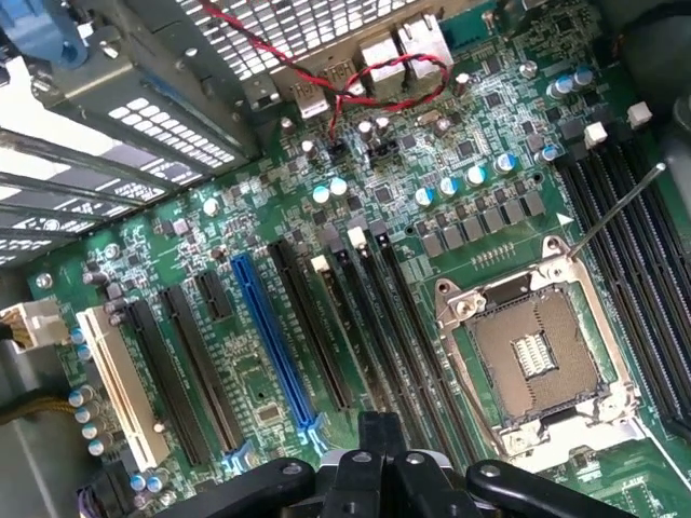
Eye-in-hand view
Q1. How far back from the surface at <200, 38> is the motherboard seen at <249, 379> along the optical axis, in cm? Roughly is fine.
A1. 8

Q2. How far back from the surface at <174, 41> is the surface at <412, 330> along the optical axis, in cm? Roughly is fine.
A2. 8

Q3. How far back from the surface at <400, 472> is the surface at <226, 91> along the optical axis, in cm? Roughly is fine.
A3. 8

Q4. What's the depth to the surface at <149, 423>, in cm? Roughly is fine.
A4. 22

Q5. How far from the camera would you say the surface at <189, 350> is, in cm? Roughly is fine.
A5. 21

